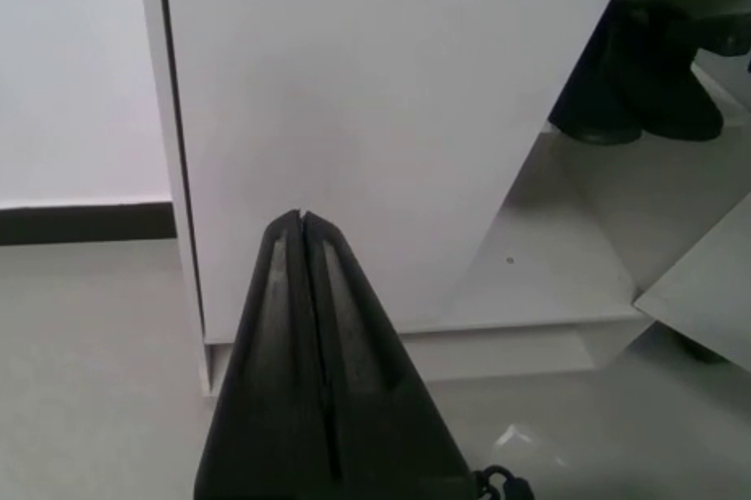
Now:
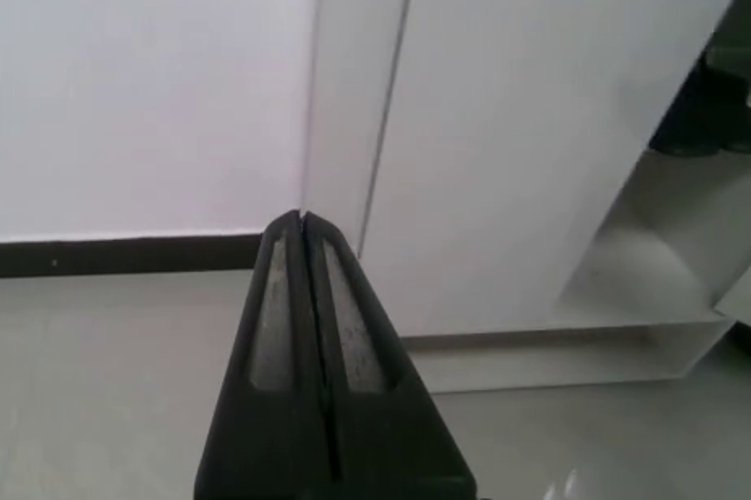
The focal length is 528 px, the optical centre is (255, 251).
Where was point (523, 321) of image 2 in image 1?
[407, 321]
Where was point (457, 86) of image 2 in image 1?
[238, 62]
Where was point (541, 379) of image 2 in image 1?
[446, 372]
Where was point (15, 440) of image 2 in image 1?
out of view
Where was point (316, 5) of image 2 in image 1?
out of view
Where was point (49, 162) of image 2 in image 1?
out of view
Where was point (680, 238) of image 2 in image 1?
[614, 218]
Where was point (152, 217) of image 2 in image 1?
[17, 186]
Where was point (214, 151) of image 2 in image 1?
[71, 112]
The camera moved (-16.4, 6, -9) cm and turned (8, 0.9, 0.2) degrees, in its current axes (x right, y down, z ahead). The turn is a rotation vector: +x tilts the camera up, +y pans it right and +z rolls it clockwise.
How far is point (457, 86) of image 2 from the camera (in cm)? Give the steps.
Match in image 1: (238, 62)
Lens distortion: small
Corrected for the turn = (238, 62) rotated by (-8, -0.9, -0.2) degrees = (230, 142)
Parallax in x = 230 - 457 = -227 px
Pixels from centre = 230 - 255 = -25 px
Depth = (focal length * move right - pixels from centre * move ahead) / parallax = (528 * (-16.4) - (-25) * (-9)) / (-227) = (-8659.2 - 225) / (-227) = -8884.2 / (-227) = 39.1 cm
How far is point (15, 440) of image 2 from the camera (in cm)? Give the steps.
Match in image 1: out of view, so can't triangulate
Depth ~ 63.0 cm
